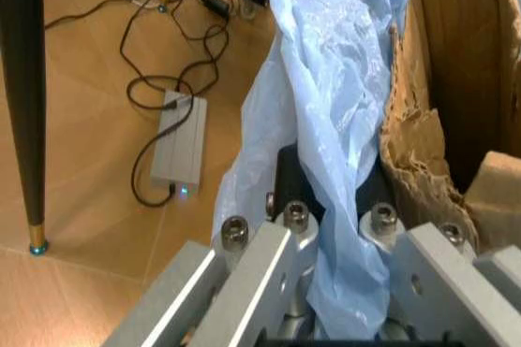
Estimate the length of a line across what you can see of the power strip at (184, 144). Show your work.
Physical size ~ 11.9 cm
Edges: (160, 140), (201, 147)
Size in the image = sqrt((201 - 160)**2 + (147 - 140)**2) = 42 px
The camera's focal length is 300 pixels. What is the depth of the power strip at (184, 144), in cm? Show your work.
Depth = focal length * physical size / size in the image = 300 * 11.9 / 42 = 85.0 cm
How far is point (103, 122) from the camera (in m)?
0.886
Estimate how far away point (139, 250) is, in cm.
77.1
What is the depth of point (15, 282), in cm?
65.5
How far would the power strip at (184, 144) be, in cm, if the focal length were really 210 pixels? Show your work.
Depth = focal length * physical size / size in the image = 210 * 11.9 / 42 = 59.5 cm
